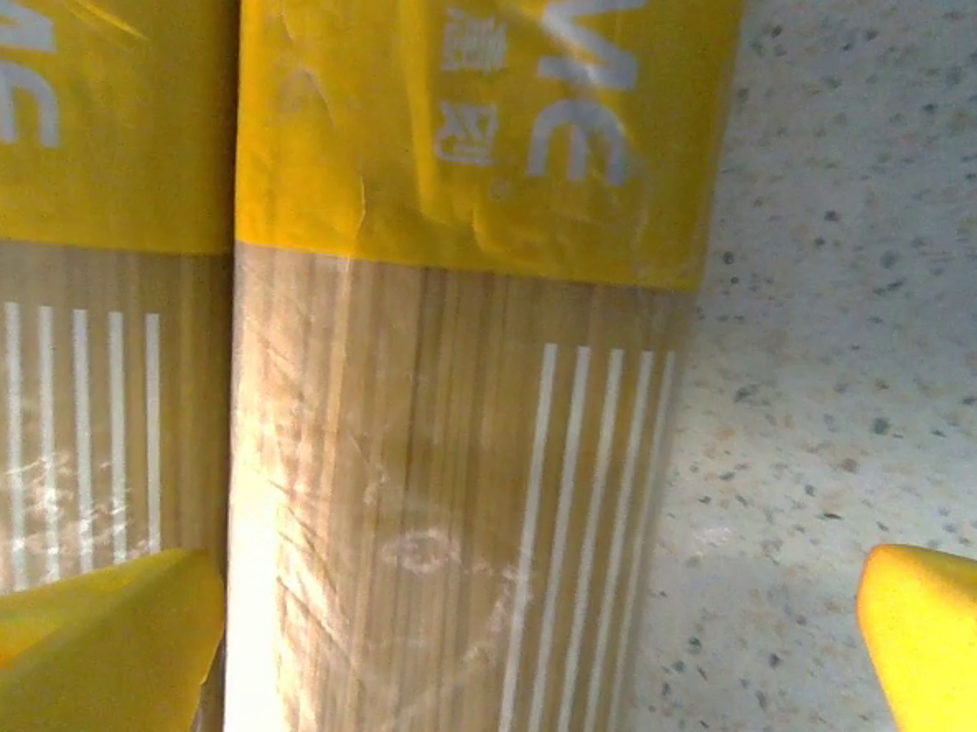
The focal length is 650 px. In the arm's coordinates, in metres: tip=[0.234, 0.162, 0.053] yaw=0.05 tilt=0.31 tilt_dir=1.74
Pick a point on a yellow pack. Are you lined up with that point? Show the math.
Yellow pack: pixel (503, 106)
Spot straight below the gripper: (543, 516)
Error right in the image ≈ -0.006 m
Error up in the image ≈ 0.069 m
Image right, in the arm's axes = (cos(yaw), sin(yaw)) = (cos(0.05), sin(0.05)) = (0.999, 0.050)
Image up, in the arm's axes = (-sin(yaw), cos(yaw)) = (-0.050, 0.999)
Move = error right × image right + error up × image up = -0.006 × (0.999, 0.050) + 0.069 × (-0.050, 0.999) = (-0.009, 0.069) m
Target = tip + move = (0.234, 0.162) + (-0.009, 0.069) = (0.225, 0.231) m
Distance to move = √((-0.009)² + 0.069²) = 0.070 m
Lined up (within 0.02 m)? 0.070 ≥ 0.02, so no
